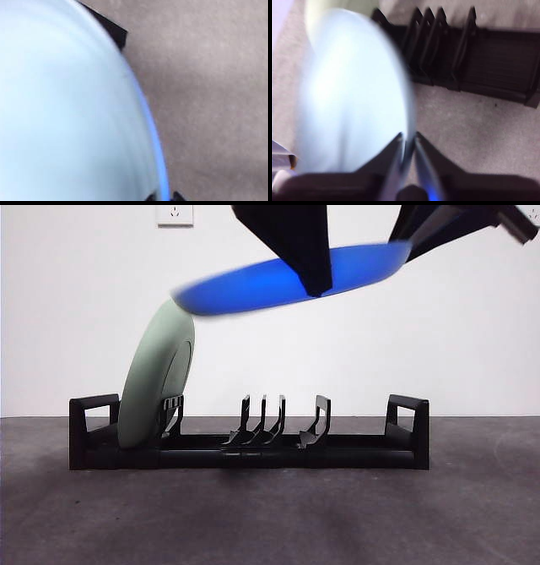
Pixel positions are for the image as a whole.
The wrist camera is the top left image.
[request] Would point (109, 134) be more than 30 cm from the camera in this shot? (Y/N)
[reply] N
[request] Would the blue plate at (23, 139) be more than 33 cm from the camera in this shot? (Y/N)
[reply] N
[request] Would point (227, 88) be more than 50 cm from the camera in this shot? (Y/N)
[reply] N
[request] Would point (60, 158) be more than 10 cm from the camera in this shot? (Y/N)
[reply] Y
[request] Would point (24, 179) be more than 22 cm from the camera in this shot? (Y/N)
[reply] N
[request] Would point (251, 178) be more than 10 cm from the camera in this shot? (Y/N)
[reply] Y
